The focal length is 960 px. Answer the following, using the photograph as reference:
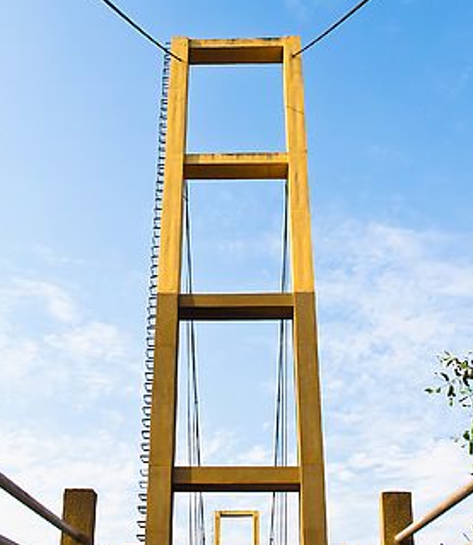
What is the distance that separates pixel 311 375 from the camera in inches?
465

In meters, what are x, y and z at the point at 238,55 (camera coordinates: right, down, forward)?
(0.03, -3.34, 14.61)

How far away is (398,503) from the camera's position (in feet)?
15.0

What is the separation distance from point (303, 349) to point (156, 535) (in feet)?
9.12

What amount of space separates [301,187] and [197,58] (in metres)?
3.06

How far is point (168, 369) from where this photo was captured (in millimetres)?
12070

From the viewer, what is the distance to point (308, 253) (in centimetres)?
1249

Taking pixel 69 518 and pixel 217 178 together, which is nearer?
pixel 69 518

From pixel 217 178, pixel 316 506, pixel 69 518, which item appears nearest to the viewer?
pixel 69 518

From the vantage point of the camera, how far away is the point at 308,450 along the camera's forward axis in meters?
11.4

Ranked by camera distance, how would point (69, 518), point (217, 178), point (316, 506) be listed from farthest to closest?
1. point (217, 178)
2. point (316, 506)
3. point (69, 518)

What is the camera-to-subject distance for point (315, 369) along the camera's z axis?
11.8 m

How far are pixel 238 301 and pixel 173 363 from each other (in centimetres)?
115

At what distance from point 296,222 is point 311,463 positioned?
318 cm

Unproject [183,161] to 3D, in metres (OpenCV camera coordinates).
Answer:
(-0.74, -1.57, 13.53)

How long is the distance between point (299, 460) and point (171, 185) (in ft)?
13.8

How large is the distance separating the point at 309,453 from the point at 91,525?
21.7 feet

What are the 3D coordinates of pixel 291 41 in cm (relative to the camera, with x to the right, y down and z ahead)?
(82, -348, 1426)

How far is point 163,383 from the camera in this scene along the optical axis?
39.3ft

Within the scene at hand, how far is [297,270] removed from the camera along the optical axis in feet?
40.7

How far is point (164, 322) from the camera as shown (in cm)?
1244

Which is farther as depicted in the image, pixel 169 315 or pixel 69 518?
pixel 169 315
